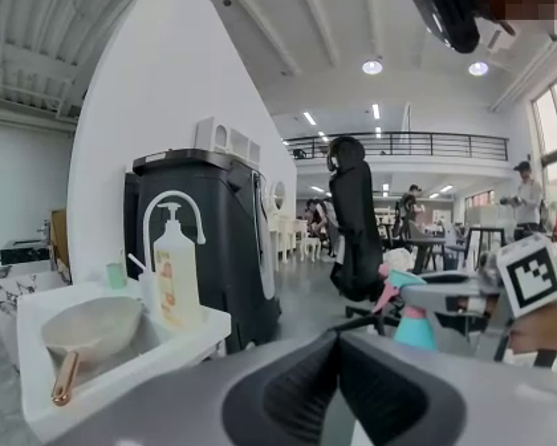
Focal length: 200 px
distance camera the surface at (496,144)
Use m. 3.730 m
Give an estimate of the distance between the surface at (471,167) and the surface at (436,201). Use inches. 101.9 in
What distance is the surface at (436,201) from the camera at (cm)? 643.0 cm
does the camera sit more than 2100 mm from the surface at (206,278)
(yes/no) No
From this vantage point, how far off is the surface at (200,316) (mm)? 496 mm
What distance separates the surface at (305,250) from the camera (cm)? 397.4 cm
